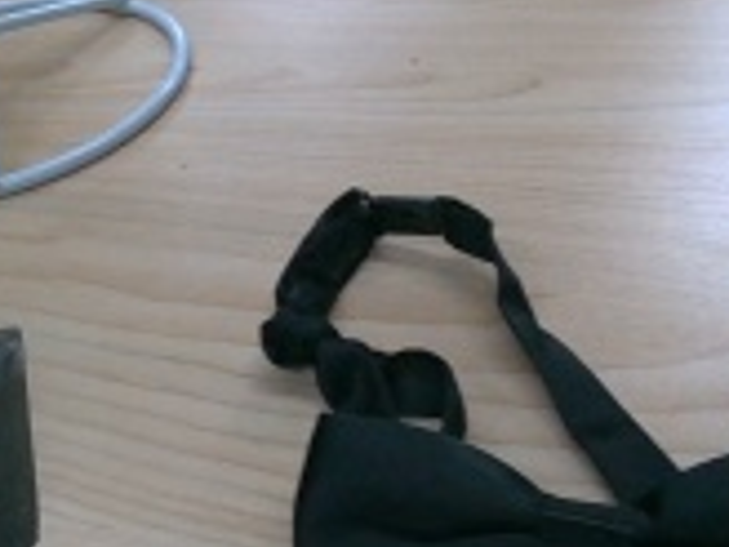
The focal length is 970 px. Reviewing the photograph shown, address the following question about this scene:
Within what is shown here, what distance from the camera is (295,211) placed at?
267 mm

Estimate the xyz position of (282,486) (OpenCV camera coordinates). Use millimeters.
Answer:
(-17, 44, 196)

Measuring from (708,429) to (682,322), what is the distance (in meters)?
0.031

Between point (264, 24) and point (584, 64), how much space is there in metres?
0.117

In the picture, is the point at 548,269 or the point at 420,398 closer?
the point at 420,398

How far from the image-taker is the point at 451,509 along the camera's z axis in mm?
166

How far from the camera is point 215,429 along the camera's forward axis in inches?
8.26

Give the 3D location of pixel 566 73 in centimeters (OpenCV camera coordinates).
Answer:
(6.1, -6.1, 30.5)

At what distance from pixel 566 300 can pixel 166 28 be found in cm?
19.6

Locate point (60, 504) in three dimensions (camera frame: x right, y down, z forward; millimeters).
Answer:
(-65, 49, 198)

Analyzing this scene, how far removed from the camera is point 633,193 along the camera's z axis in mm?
257

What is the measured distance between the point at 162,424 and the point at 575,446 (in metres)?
0.089

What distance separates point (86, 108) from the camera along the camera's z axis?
0.321 metres

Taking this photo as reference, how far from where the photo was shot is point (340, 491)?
6.69 inches

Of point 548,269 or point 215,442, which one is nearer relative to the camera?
point 215,442

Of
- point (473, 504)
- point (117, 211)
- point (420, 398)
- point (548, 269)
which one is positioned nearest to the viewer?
point (473, 504)

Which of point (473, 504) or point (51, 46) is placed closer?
point (473, 504)

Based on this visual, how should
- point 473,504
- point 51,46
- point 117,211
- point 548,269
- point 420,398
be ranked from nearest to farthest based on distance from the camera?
point 473,504 → point 420,398 → point 548,269 → point 117,211 → point 51,46

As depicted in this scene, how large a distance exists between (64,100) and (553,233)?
177 millimetres

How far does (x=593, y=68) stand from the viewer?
1.001 ft

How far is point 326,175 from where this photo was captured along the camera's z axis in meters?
0.278

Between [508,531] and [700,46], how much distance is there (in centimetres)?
20.0

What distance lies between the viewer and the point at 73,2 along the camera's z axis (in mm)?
354
